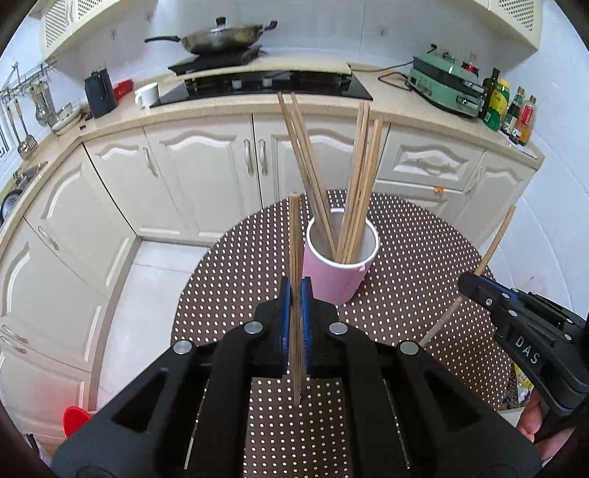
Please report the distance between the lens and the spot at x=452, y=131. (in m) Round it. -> Approximately 0.51 metres.
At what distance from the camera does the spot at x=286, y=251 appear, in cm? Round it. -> The depth is 35 centimetres.
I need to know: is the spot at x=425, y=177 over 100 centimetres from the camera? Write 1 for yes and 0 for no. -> 0
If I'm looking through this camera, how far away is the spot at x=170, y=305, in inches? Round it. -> It's 37 inches away.
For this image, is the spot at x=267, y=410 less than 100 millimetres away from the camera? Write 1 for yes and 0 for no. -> 0
